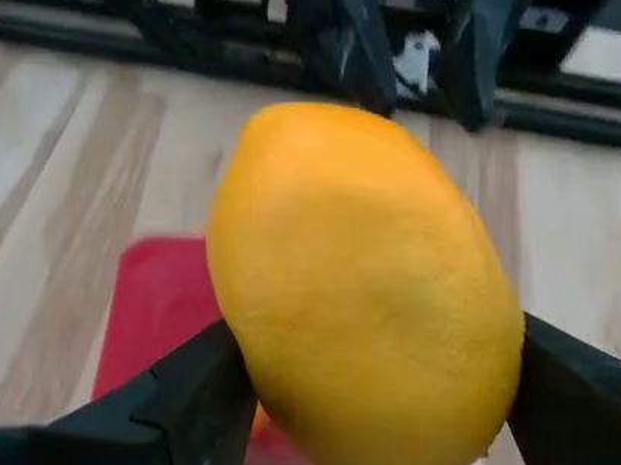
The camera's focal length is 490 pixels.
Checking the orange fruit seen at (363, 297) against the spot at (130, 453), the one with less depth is the spot at (130, 453).
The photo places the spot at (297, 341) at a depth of 8.1 cm.
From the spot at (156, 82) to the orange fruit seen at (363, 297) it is 41.8 cm.
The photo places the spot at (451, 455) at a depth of 7.9 cm.
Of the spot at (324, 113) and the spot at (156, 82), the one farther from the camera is the spot at (156, 82).
